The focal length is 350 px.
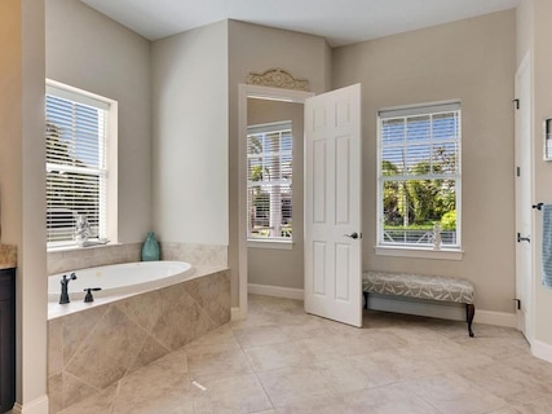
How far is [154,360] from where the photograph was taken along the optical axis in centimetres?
264

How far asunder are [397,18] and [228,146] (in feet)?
6.99

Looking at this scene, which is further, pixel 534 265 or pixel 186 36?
pixel 186 36

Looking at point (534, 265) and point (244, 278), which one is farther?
point (244, 278)

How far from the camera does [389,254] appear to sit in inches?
151

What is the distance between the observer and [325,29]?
3.74 m

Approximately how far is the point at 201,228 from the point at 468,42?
3294 mm

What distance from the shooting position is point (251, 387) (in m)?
2.25

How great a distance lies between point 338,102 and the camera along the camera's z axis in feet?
11.5

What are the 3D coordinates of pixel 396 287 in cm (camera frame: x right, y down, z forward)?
(117, 78, 341)

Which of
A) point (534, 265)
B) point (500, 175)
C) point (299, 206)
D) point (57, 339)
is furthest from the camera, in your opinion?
point (299, 206)

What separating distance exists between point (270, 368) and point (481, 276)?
232cm

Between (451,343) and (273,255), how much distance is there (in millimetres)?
2250

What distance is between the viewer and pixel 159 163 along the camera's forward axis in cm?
398

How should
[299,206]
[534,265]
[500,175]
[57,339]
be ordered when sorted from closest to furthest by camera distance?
[57,339] → [534,265] → [500,175] → [299,206]

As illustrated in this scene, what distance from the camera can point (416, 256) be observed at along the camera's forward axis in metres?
3.71

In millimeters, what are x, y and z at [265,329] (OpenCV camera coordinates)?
(-94, 1143, 3307)

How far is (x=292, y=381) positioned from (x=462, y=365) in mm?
1259

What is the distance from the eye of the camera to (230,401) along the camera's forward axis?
6.83 ft

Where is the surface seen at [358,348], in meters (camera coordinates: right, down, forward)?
(0.68, 1.15, 2.86)

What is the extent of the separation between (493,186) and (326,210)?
1625 millimetres

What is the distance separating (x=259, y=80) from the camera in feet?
12.0
